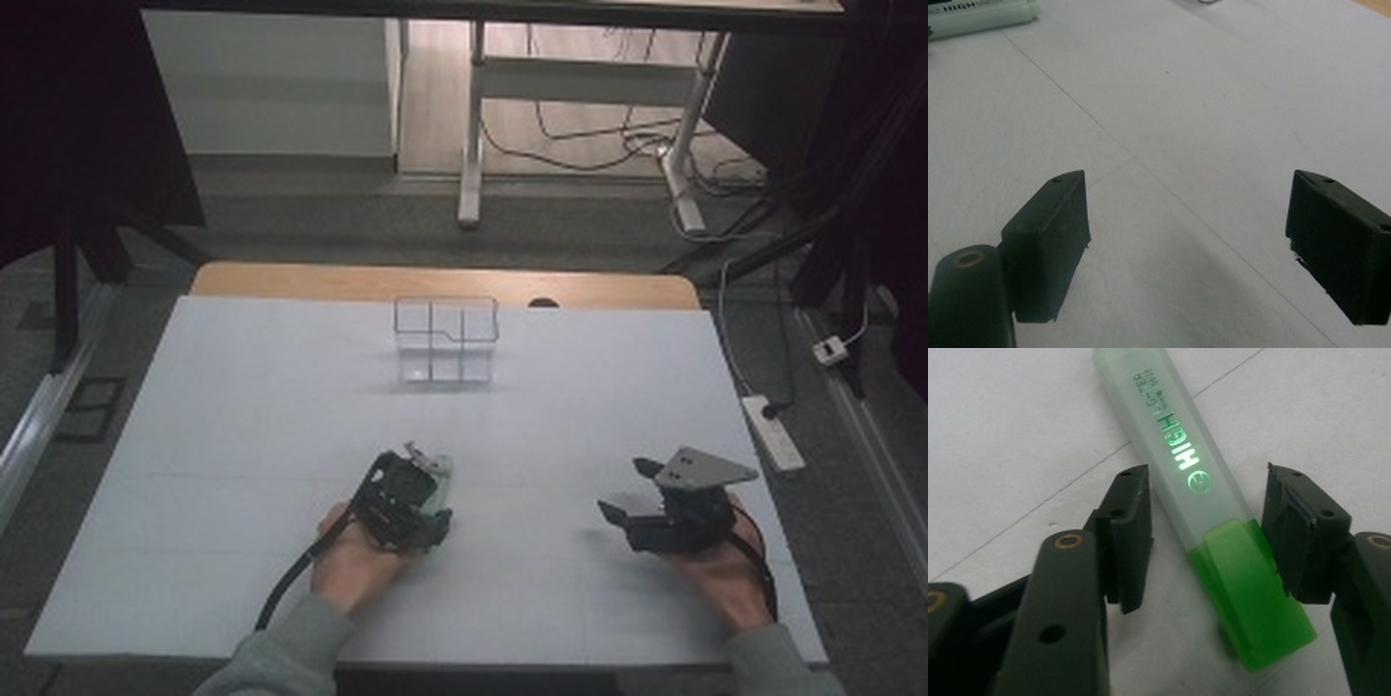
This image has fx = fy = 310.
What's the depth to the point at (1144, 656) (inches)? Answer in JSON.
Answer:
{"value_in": 3.8}
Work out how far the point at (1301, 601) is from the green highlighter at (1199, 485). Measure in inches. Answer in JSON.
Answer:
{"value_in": 1.7}
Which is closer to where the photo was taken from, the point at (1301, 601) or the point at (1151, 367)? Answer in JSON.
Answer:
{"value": "point at (1301, 601)"}
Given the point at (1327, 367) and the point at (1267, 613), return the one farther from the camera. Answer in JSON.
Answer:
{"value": "point at (1327, 367)"}
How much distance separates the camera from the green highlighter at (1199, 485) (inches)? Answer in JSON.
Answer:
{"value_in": 3.8}
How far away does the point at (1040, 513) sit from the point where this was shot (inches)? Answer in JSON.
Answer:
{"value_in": 4.4}
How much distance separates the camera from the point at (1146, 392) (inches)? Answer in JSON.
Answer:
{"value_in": 4.1}
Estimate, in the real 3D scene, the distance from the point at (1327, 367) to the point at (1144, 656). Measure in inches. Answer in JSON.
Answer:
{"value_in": 4.8}
